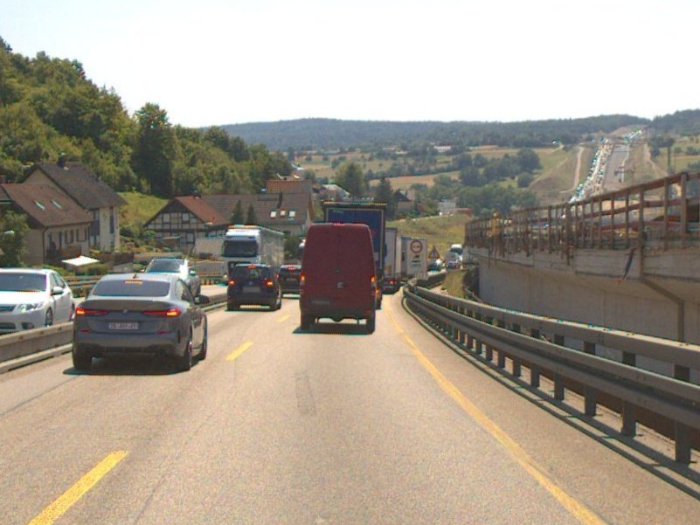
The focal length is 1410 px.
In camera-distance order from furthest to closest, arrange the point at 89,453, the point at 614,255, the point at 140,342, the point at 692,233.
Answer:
the point at 614,255, the point at 692,233, the point at 140,342, the point at 89,453

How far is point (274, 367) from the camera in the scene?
2270cm

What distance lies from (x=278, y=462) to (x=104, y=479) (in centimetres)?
160

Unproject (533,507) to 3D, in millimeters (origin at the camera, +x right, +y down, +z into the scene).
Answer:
(1235, 1575, 9525)

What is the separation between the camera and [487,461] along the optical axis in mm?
11690

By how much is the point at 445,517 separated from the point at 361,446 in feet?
11.6

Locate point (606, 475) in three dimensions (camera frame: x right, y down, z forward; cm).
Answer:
(202, 160, 1117)

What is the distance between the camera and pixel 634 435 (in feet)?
46.1

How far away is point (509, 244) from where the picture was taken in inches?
2609

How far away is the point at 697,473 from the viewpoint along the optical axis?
37.3 feet

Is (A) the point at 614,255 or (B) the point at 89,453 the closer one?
(B) the point at 89,453

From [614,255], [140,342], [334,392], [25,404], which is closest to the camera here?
[25,404]

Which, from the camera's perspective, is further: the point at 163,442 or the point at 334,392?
the point at 334,392

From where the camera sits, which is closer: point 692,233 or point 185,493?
point 185,493

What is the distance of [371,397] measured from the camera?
1752 centimetres

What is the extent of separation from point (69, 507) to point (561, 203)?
41539 mm

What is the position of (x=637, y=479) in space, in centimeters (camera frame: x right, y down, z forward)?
(223, 160, 1100)

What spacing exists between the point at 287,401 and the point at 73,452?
537cm

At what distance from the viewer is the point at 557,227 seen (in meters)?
50.6

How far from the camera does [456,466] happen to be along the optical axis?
11.4 metres

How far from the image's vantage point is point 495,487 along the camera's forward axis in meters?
10.3

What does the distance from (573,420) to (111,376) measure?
7.53m

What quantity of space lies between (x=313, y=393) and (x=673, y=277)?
1897 centimetres
